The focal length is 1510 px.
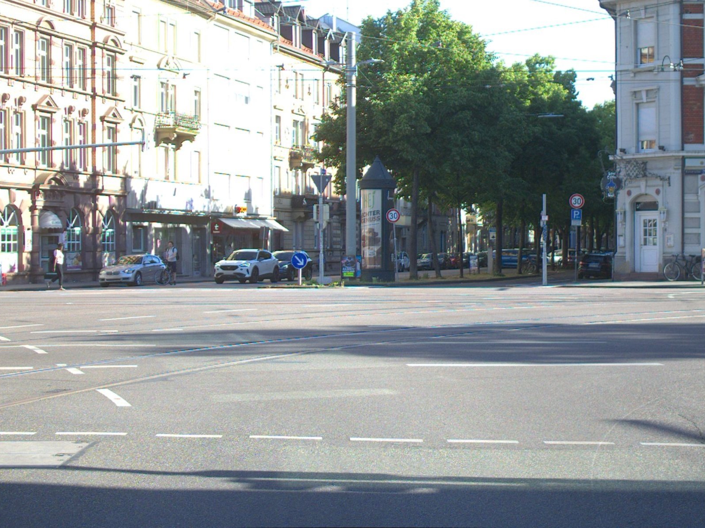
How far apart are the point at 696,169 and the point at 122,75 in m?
30.7

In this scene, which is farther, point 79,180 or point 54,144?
point 79,180

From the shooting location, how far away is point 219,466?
955 centimetres

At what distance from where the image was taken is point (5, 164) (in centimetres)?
6379

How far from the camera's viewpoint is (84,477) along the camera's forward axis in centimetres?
893

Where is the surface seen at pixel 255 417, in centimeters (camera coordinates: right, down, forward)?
(-77, 122, 1205)

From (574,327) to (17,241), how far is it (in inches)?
1818

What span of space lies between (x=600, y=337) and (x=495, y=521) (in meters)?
13.9

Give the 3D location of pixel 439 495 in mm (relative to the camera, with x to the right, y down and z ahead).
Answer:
(505, 1331, 8724)

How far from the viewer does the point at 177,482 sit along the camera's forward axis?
9.04 metres

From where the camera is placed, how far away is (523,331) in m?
22.6

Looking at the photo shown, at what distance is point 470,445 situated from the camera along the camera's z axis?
10.8 metres

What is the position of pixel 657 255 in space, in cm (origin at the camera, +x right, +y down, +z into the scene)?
(1195, -31, 5918)

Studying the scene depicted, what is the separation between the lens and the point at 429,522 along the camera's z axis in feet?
26.1

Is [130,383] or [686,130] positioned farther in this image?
[686,130]

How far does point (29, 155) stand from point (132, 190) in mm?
9559

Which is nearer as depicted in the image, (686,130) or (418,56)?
(686,130)

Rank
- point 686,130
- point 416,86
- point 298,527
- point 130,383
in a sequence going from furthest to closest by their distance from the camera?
point 416,86
point 686,130
point 130,383
point 298,527

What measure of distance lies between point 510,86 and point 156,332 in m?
48.7

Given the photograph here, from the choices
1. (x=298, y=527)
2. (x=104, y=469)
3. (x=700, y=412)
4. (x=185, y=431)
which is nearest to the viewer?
(x=298, y=527)

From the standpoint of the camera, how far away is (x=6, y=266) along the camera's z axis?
63.1m

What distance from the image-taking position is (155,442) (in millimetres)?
10668

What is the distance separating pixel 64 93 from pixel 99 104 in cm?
414
